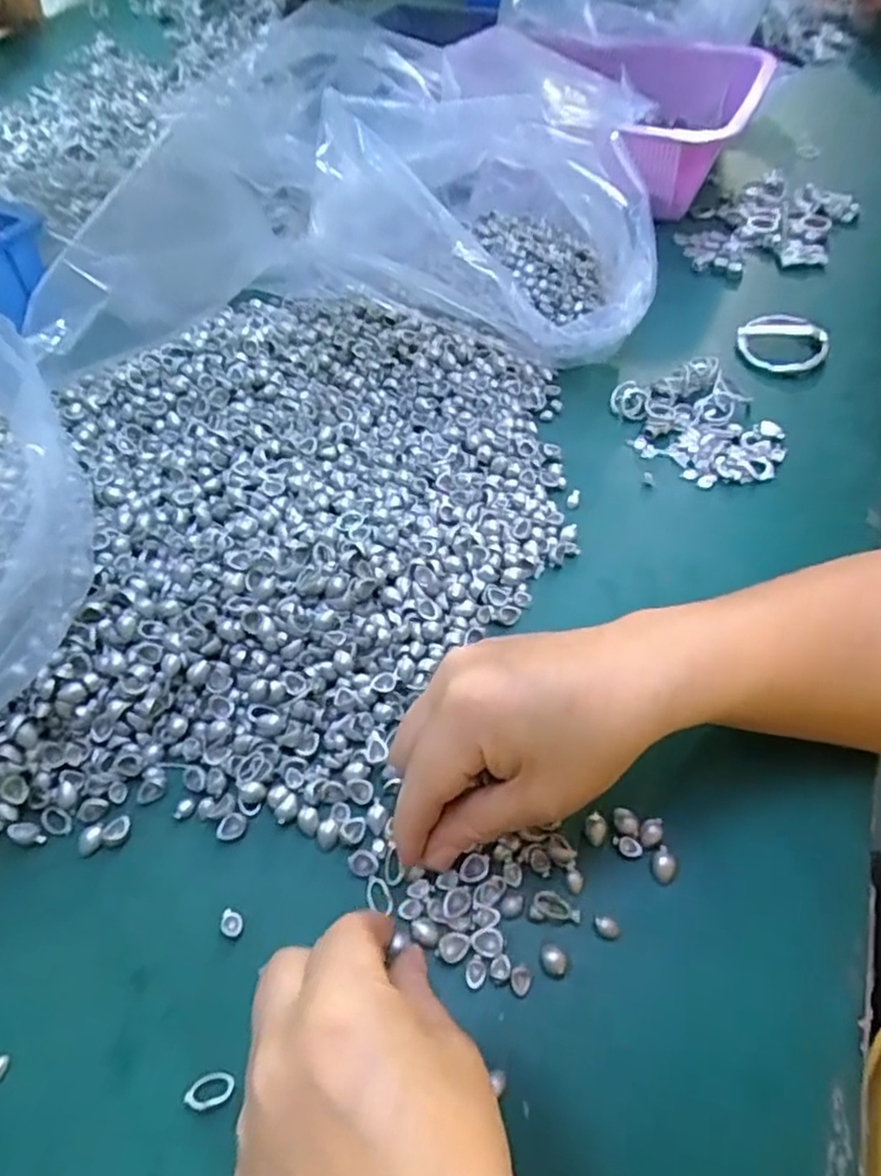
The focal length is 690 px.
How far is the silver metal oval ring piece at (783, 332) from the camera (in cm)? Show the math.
Edges: (735, 339), (829, 350)
Real size: about 6.7 cm
Apparent size = sqrt((829 - 735)^2 + (350 - 339)^2) = 95 px
Depth = focal length * real size / apparent size = 690 * 6.7 / 95 = 48.7 cm
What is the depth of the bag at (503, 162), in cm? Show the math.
Edges: (308, 222), (653, 222)
Real size: about 22.6 cm
Apparent size = 653 - 308 = 345 px
Depth = focal length * real size / apparent size = 690 * 22.6 / 345 = 45.2 cm
